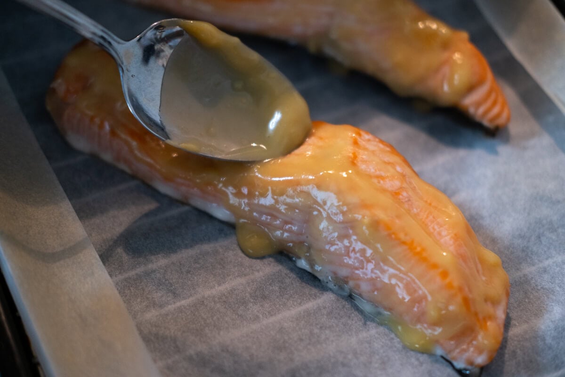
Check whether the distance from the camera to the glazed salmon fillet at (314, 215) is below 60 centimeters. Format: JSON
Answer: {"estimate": true}
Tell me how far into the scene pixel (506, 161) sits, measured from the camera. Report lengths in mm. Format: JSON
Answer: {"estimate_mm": 312}
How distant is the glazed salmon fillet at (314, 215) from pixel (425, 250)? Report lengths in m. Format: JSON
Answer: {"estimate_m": 0.036}
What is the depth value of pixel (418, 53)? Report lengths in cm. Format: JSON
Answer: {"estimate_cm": 31.9}
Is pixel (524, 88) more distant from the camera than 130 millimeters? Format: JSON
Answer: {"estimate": true}
